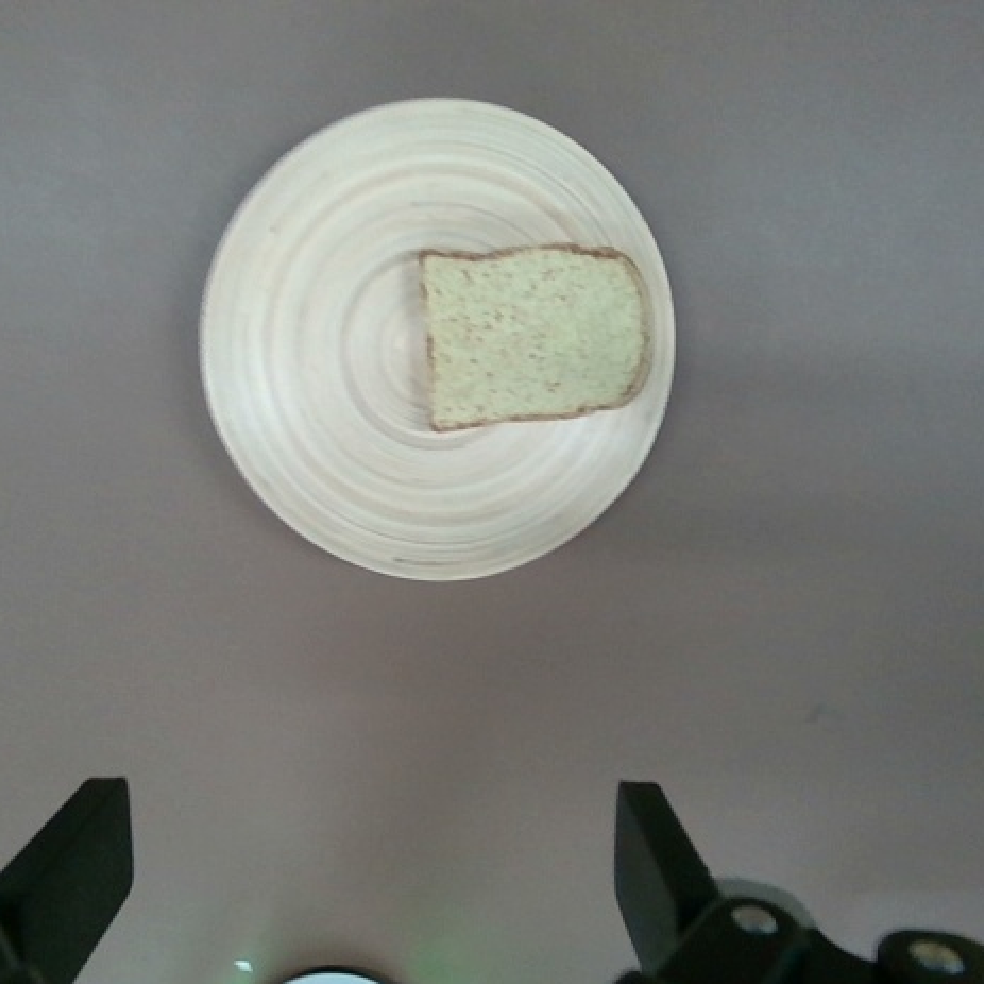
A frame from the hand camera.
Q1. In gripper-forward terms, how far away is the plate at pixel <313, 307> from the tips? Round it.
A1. Roughly 39 cm.

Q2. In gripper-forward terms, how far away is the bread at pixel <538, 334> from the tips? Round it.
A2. Roughly 38 cm.

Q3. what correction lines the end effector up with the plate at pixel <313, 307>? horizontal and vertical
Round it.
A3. Left by 6 cm, up by 17 cm.

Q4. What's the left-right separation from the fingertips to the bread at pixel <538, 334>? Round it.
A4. Right by 8 cm.

